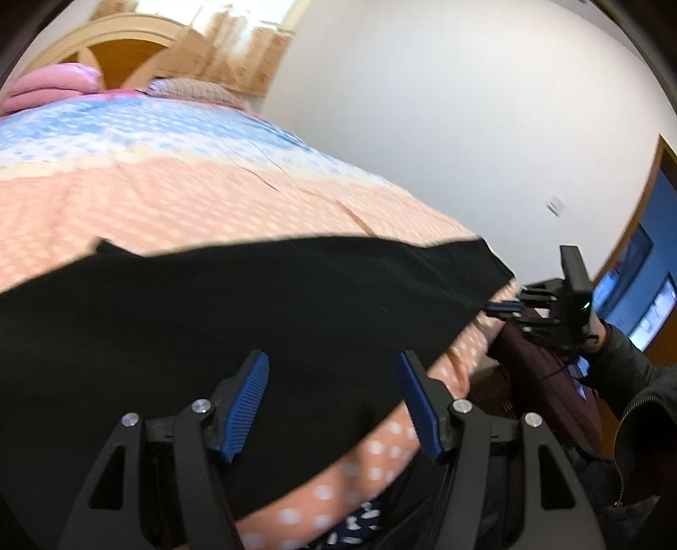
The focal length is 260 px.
Query: From the viewpoint of this shot, is the point at x=330, y=503 under 20 cm away?
Result: Yes
Query: Taking depth into account, what's the distance between the point at x=330, y=451 and the point at x=133, y=267? Reply in plain English.
Result: They're about 15.3 cm apart.
Query: Guess how far the white wall at pixel x=466, y=106 is from the lens. Reply in plain English.
Result: Estimated at 105.0 cm.
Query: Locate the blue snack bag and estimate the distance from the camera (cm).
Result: No blue snack bag in view, so I can't say.
